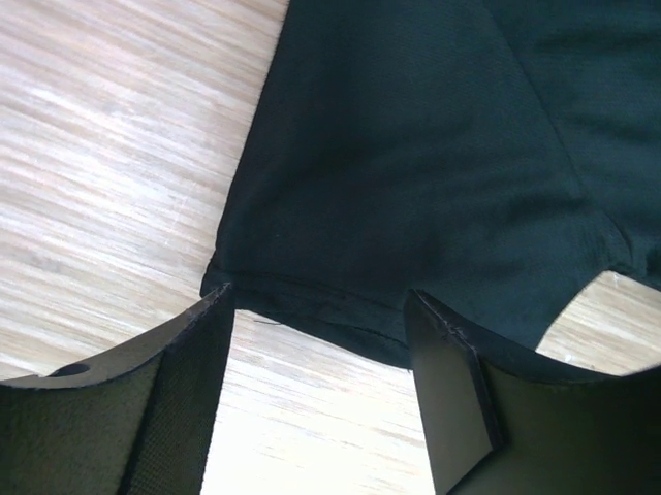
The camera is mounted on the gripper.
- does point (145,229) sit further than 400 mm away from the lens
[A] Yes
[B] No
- B
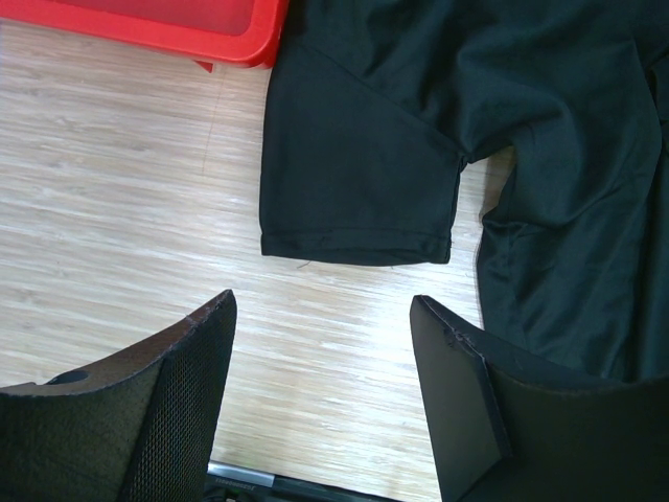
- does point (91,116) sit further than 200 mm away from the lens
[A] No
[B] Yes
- B
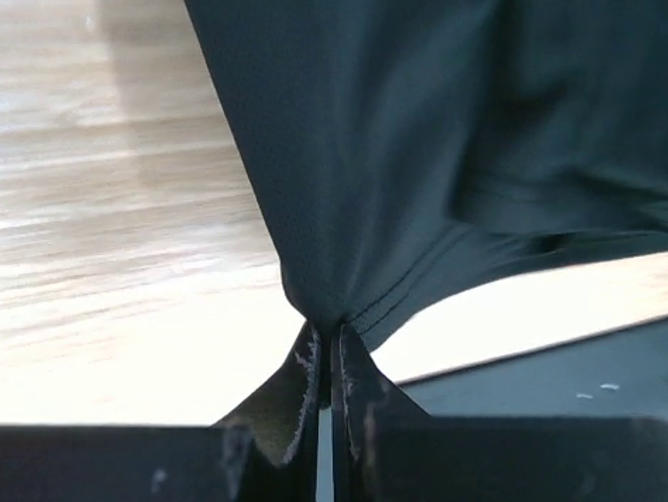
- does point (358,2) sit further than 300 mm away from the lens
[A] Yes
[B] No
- B
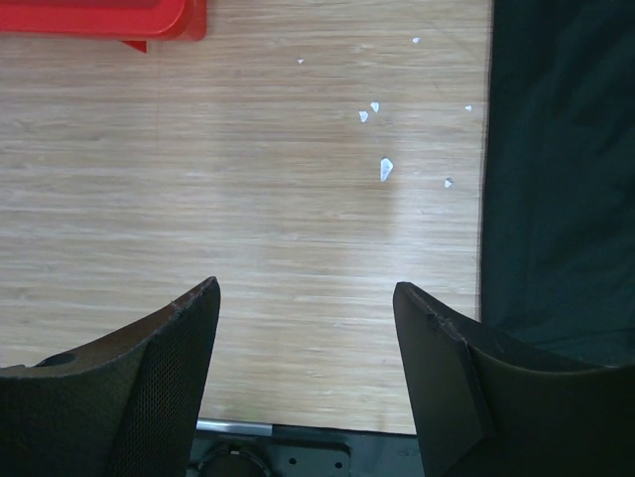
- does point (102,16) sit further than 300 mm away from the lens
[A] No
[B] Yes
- A
